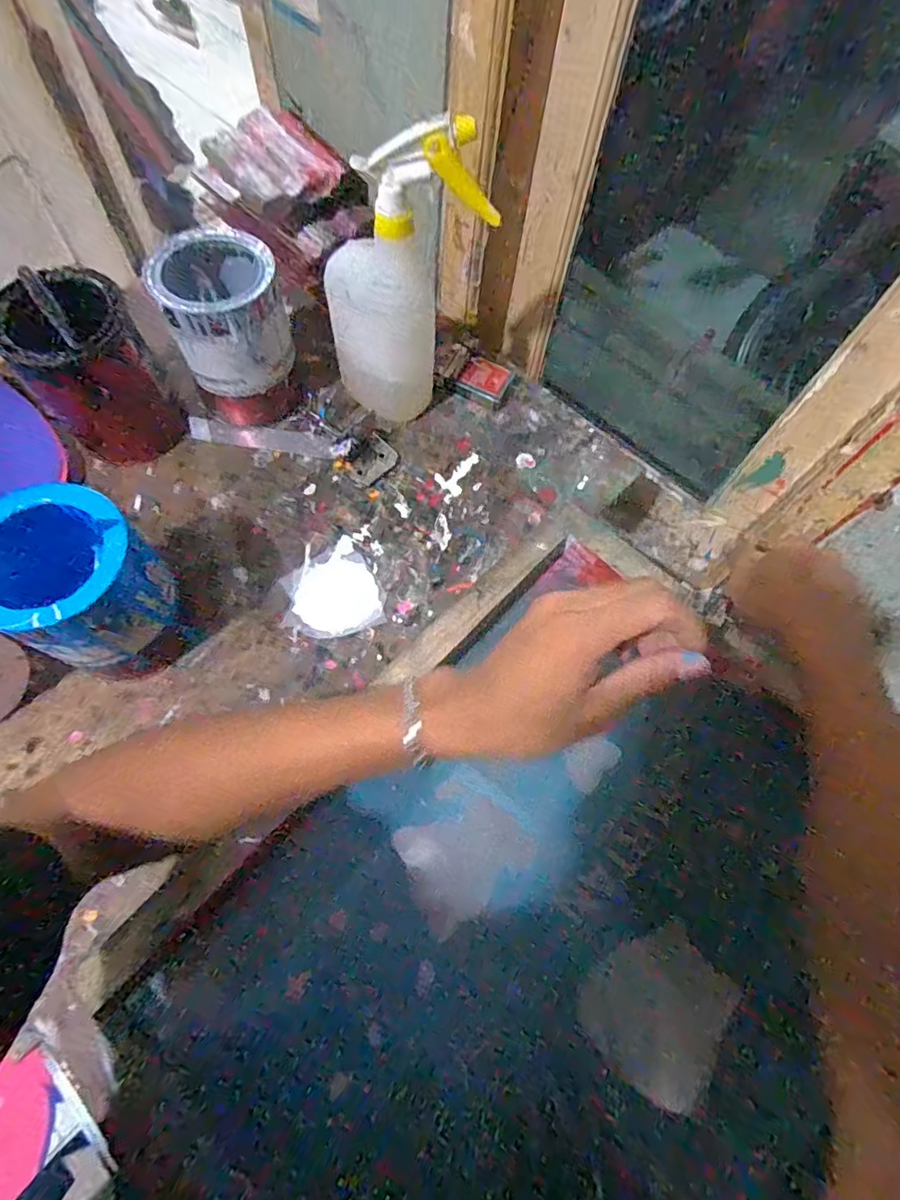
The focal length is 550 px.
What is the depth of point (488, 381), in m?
0.626
